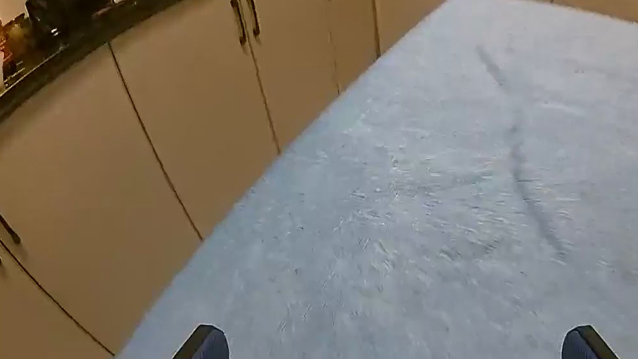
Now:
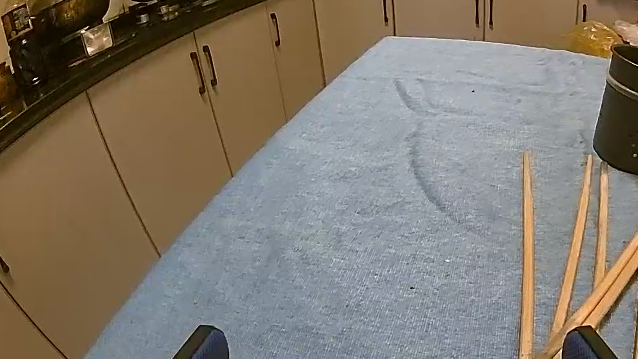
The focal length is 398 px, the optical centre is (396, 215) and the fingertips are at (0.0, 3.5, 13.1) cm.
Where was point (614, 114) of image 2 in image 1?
out of view
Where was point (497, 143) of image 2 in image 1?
[616, 152]
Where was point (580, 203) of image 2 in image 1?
out of view
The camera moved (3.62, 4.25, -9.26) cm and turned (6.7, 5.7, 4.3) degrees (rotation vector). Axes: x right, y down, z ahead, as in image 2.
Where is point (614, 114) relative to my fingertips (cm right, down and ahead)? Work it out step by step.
In image 1: out of view, so can't triangulate
Depth ≈ 28.9 cm
Right of the camera ≈ 18.2 cm
Down from the camera ≈ -8.4 cm
From the fingertips = (right, down, depth) - fingertips = (18.2, -8.4, 28.9) - (0.0, 3.5, 13.1) = (18.2, -11.9, 15.8) cm
Between the fingers? no
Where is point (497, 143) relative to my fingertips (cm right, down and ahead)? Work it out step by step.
In image 1: (616, 152)
Lens distortion: too large to triangulate
Depth ≈ 36.1 cm
Right of the camera ≈ 9.5 cm
Down from the camera ≈ -6.8 cm
From the fingertips = (right, down, depth) - fingertips = (9.5, -6.8, 36.1) - (0.0, 3.5, 13.1) = (9.5, -10.3, 23.0) cm
Between the fingers? no
